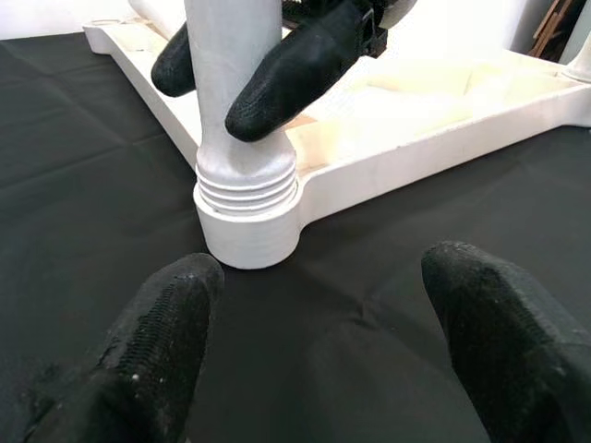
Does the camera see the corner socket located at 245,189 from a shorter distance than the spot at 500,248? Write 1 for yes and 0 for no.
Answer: 1
